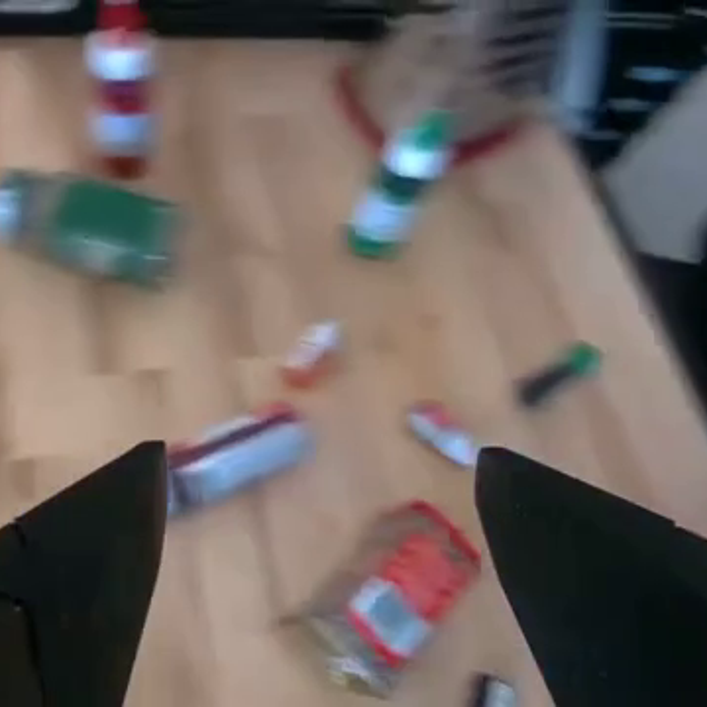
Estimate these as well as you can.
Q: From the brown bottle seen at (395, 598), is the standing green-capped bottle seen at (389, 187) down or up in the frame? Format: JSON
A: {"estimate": "up"}
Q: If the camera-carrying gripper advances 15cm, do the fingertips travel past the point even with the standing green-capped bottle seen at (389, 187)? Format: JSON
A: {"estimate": false}
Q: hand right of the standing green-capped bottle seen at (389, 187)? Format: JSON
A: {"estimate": false}
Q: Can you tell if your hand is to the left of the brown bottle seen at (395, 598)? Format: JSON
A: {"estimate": true}
